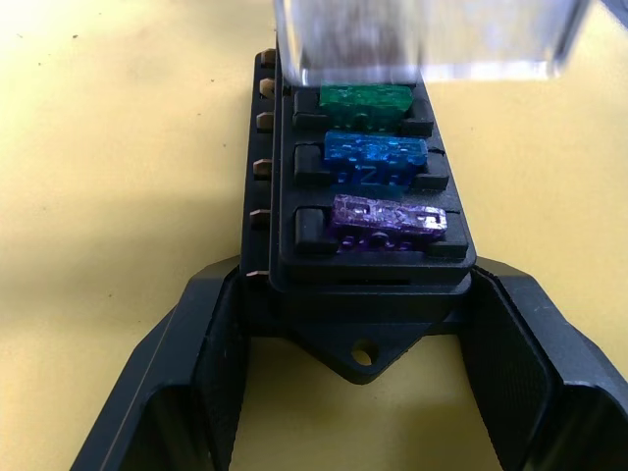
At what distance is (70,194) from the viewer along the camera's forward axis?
11.2 cm

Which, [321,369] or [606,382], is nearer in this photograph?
[606,382]

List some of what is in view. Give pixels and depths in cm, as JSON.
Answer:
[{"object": "fuse box", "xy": [369, 265], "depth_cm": 7.0}]

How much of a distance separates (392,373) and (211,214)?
0.207 feet

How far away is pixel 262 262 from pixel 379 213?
0.03 meters

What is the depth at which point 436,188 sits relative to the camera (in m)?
0.08

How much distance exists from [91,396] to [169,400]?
3.8 cm

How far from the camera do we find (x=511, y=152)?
129mm

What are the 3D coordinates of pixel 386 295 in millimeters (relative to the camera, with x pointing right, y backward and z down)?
(14, -74, 11)

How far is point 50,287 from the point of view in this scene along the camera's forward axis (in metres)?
0.10

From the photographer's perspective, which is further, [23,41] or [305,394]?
[23,41]

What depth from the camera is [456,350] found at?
0.09 m

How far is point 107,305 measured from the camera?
0.307 feet

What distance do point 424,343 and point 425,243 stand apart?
3.2 centimetres

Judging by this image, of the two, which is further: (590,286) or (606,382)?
(590,286)

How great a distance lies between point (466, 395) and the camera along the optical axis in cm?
8.7

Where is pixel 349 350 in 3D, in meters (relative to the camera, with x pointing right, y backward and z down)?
(0.007, -0.076, 0.023)

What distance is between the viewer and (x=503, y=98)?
0.477 ft
